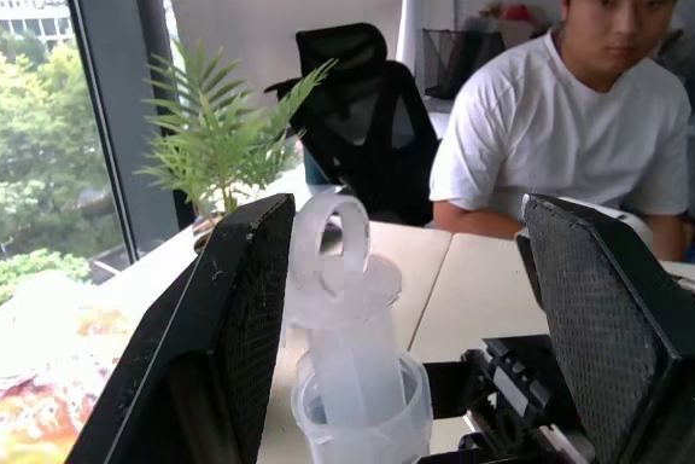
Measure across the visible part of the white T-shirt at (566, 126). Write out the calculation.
Physical size ≈ 46.5 cm
Edges: (449, 124), (685, 130)
Size in pixels = √((685 - 449)² + (130 - 124)²) = 236 px
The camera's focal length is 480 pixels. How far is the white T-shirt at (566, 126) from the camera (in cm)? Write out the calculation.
Depth = focal length · physical size / size in pixels = 480 · 46.5 / 236 = 94.6 cm
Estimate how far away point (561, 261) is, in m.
0.09
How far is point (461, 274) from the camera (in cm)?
59.6
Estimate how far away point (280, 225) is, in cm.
9.3
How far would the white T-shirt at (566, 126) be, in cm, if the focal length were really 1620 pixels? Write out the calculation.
Depth = focal length · physical size / size in pixels = 1620 · 46.5 / 236 = 319.2 cm
